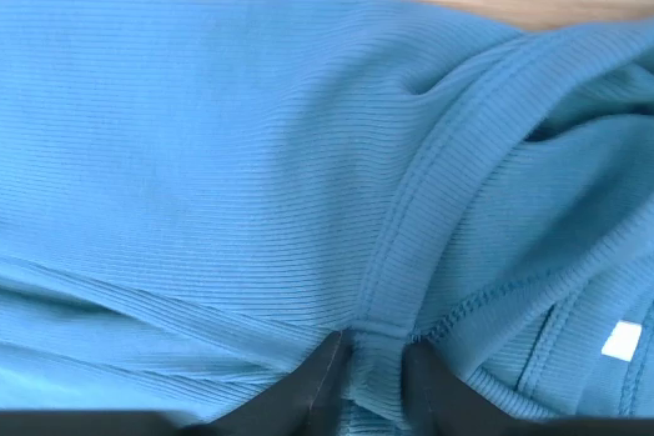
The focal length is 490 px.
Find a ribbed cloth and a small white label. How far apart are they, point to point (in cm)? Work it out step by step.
Ribbed cloth: pixel (226, 180), depth: about 14.4 cm
Small white label: pixel (623, 340), depth: about 14.3 cm
Difference across the image: about 12.6 cm
Depth difference = 14.4 - 14.3 = 0.1 cm
Total distance = sqrt(difference across the image^2 + depth difference^2) = sqrt(12.6^2 + 0.1^2) = 12.6 cm
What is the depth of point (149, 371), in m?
0.17
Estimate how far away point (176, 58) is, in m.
0.14
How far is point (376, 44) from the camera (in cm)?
12.5
